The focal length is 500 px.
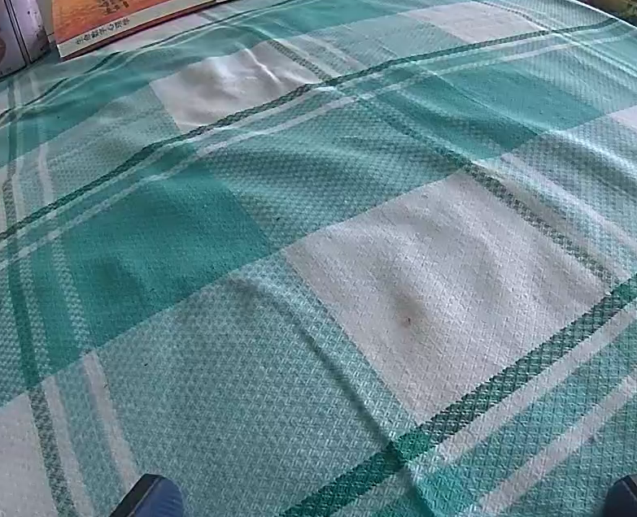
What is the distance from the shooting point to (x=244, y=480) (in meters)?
0.108

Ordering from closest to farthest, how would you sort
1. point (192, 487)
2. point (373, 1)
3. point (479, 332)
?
point (192, 487), point (479, 332), point (373, 1)

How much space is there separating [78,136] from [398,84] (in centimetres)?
16.8

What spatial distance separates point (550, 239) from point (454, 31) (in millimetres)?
195

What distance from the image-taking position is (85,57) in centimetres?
34.3

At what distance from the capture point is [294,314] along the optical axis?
0.462 ft

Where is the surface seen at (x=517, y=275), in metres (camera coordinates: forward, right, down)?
(0.141, 0.059, 0.004)

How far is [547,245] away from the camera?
14.9 centimetres

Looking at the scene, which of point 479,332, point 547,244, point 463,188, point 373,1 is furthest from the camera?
point 373,1

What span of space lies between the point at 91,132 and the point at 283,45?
0.402 feet

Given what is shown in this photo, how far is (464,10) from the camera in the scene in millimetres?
320

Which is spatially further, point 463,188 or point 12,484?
point 463,188

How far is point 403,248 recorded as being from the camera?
0.155 metres

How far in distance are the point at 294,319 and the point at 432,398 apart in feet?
0.147

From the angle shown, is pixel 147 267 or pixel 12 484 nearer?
pixel 12 484

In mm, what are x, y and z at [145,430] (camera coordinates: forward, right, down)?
(121, -47, 43)

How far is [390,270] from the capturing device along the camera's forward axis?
0.487 ft

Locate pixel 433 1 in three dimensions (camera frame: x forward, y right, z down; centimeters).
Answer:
(33.8, 7.8, -19.8)

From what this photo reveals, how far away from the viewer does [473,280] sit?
142 mm

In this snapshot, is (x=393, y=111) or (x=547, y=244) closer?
(x=547, y=244)

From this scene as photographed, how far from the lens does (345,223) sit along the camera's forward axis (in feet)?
0.543

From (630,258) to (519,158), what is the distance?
6.2 cm

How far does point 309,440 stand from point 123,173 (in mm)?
151
